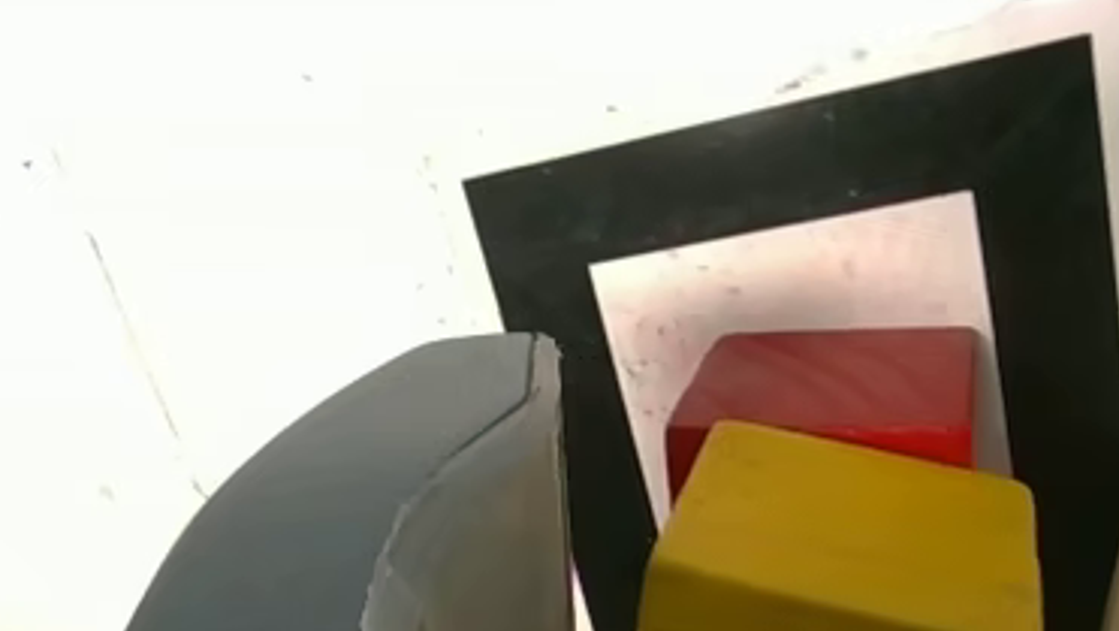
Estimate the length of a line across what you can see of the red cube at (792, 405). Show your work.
Physical size: about 4.1 cm
Edge pixels: (671, 418), (971, 387)
Size in the image = sqrt((971 - 671)^2 + (418 - 387)^2) = 302 px
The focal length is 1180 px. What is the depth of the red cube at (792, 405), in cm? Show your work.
Distance from the camera = focal length * physical size / size in the image = 1180 * 4.1 / 302 = 16.0 cm
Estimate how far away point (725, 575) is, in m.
0.124
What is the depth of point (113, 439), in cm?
24.7
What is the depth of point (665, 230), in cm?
19.2
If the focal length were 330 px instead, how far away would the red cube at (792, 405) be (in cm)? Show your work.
Distance from the camera = focal length * physical size / size in the image = 330 * 4.1 / 302 = 4.5 cm
